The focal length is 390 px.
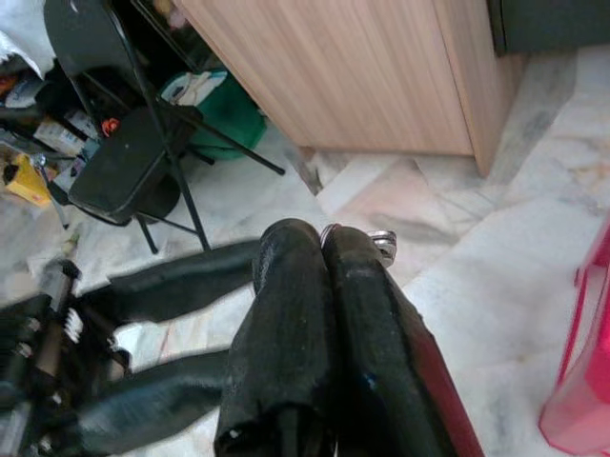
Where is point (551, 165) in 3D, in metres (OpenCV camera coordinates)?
(0.582, -0.131, 0.886)

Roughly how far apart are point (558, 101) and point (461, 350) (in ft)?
2.193

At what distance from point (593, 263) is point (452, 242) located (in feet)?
1.036

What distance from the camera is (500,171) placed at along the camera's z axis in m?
0.940

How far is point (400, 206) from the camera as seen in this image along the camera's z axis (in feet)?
3.410

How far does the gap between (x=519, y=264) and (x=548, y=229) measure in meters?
0.099

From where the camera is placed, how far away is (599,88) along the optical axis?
0.916 metres

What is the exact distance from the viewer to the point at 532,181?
890 millimetres

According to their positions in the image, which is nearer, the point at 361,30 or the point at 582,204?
the point at 361,30

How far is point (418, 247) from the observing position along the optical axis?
0.954m

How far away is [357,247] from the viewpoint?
0.285 feet

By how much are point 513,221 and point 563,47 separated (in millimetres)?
366

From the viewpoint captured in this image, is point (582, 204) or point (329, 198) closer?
point (582, 204)

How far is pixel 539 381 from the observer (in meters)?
0.699

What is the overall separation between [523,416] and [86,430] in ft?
2.582

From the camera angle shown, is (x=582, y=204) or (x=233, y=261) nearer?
(x=233, y=261)

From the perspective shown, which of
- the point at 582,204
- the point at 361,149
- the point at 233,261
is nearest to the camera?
the point at 233,261

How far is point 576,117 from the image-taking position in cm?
91.0

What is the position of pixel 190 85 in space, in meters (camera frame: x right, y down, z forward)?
(-0.438, -0.538, 1.511)

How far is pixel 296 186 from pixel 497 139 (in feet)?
2.010

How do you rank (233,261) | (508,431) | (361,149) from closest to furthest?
1. (233,261)
2. (508,431)
3. (361,149)

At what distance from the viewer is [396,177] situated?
109.2 cm

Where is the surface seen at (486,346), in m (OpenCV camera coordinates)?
(0.376, 0.253, 0.773)
